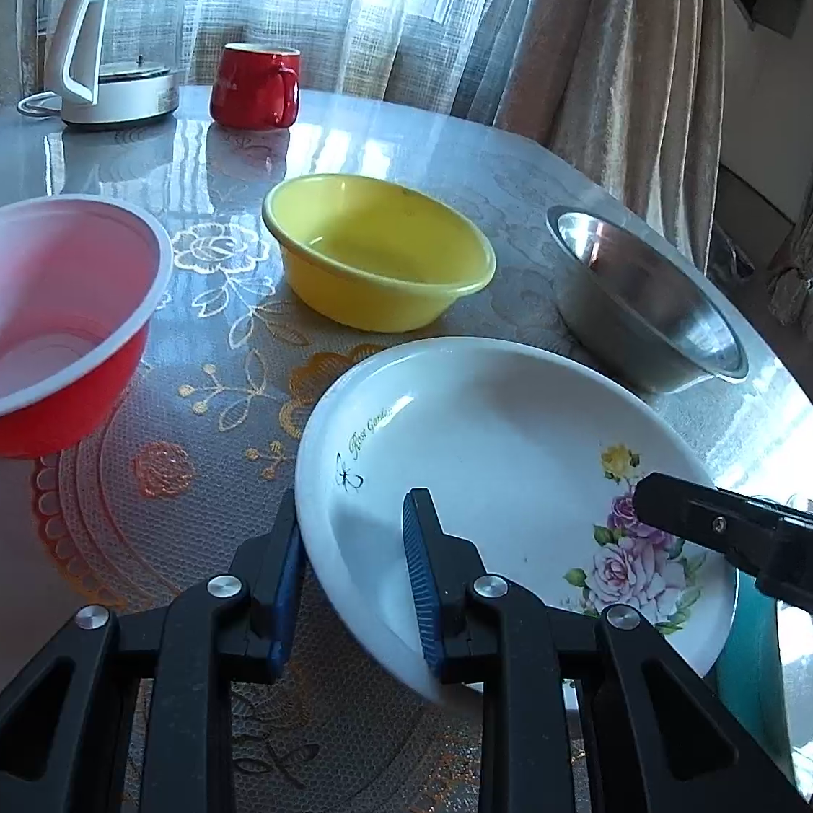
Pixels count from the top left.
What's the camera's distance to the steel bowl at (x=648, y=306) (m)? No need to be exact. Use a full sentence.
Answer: Seen from the camera, the steel bowl at (x=648, y=306) lies at a depth of 0.28 m.
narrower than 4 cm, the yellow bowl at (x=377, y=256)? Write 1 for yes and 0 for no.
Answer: 0
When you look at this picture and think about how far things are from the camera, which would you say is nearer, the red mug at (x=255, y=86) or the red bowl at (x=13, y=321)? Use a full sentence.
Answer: Out of the red mug at (x=255, y=86) and the red bowl at (x=13, y=321), closest to the camera is the red bowl.
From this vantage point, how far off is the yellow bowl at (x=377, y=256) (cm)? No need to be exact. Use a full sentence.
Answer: The estimated depth of the yellow bowl at (x=377, y=256) from the camera is 25 cm.
